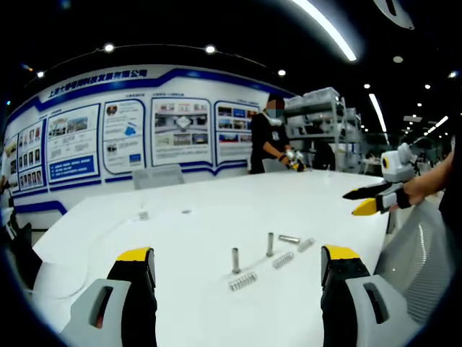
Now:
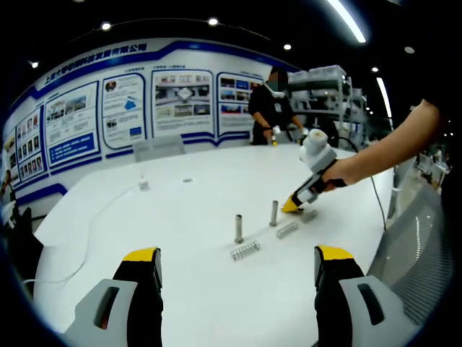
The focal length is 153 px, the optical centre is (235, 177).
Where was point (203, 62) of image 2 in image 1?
[201, 90]
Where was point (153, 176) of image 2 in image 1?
[152, 206]
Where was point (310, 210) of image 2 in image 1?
[305, 239]
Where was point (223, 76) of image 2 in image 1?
[220, 105]
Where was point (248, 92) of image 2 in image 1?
[245, 120]
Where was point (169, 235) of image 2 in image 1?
[168, 265]
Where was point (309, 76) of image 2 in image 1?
[303, 101]
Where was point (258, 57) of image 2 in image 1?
[254, 84]
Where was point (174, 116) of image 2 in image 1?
[173, 144]
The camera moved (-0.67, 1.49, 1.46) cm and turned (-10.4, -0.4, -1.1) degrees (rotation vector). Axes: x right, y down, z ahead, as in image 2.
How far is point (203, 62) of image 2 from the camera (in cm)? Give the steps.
In image 1: (201, 90)
Lens distortion: too large to triangulate
Depth by eye: about 186.8 cm
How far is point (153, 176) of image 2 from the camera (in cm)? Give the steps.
In image 1: (152, 206)
Lens distortion: too large to triangulate
Depth by eye: about 63.0 cm
